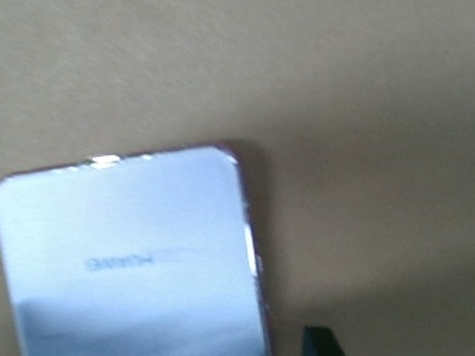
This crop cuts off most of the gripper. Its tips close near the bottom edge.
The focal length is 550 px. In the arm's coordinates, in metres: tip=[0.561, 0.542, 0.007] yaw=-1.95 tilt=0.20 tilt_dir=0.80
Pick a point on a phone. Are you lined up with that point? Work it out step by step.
Phone: pixel (135, 295)
Going straight down, the gripper lands at: (149, 335)
Error right in the image ≈ -0.004 m
Error up in the image ≈ 0.012 m
Image right, in the arm's axes = (cos(yaw), sin(yaw)) = (cos(-1.95), sin(-1.95)) = (-0.370, -0.929)
Image up, in the arm's axes = (-sin(yaw), cos(yaw)) = (0.929, -0.370)
Move = error right · image right + error up · image up = -0.004 · (-0.370, -0.929) + 0.012 · (0.929, -0.370) = (0.013, -0.001) m
New position = tip + move = (0.561, 0.542) + (0.013, -0.001) = (0.574, 0.541) m
Length of the move = √(0.013² + (-0.001)²) = 0.013 m
Lined up (within 0.02 m)? 0.013 < 0.02, so yes
